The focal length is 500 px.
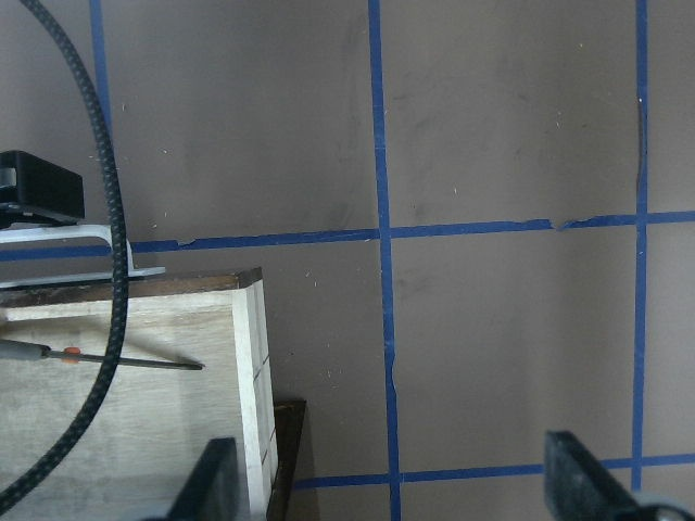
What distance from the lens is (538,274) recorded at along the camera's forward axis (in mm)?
471

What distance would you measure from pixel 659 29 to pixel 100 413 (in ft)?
1.825

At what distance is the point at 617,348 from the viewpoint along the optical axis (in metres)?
0.481

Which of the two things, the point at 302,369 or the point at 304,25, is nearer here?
the point at 304,25

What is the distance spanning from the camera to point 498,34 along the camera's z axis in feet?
1.454

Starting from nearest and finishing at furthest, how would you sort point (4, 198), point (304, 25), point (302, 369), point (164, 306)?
point (4, 198) < point (164, 306) < point (304, 25) < point (302, 369)

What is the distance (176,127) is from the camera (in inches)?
17.65

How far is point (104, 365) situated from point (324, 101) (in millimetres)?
292

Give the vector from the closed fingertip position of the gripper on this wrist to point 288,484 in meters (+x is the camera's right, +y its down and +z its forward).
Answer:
(-0.053, 0.091, 0.178)

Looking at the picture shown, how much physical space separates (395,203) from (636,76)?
243 millimetres

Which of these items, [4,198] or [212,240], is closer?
[4,198]

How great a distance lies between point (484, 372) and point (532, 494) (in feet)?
0.445

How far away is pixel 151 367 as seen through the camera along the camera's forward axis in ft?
1.161

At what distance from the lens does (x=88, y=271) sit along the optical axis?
463 mm

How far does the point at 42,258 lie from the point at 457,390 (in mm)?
405

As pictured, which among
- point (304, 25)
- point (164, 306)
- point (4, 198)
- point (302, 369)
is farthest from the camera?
point (302, 369)

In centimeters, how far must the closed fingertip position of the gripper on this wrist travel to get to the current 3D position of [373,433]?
34.4

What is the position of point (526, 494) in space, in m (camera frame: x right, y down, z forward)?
(0.175, 0.230, 0.497)

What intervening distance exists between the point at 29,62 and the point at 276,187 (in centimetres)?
24.0

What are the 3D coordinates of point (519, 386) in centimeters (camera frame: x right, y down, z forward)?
(16.4, 12.0, 48.4)

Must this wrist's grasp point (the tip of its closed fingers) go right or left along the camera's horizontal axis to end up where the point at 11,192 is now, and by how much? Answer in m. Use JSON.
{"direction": "left", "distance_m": 0.176}

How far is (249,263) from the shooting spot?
46.4 cm

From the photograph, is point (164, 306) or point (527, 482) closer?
point (164, 306)

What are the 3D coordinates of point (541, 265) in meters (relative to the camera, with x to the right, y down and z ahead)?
(0.179, 0.003, 0.470)

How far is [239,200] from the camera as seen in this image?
457 millimetres

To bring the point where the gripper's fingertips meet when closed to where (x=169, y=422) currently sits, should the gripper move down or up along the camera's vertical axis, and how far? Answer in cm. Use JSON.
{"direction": "down", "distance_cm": 5.5}

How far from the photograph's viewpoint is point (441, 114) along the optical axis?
451 millimetres
